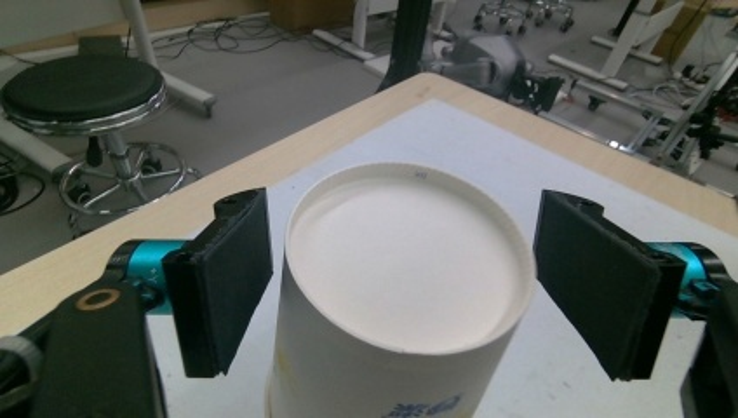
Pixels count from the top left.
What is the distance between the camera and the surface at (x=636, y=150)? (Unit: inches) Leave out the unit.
62.5

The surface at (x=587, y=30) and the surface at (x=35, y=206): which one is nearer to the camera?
surface at (x=35, y=206)

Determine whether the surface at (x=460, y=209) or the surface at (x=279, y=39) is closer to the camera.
surface at (x=460, y=209)

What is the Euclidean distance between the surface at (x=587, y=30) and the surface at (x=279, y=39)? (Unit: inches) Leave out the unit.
98.6

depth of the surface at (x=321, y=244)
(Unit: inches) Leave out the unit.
3.2

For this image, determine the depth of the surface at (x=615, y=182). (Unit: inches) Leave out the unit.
16.6

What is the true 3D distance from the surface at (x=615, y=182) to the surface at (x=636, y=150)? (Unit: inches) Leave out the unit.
57.5

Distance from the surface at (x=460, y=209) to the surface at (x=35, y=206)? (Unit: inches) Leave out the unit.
57.1

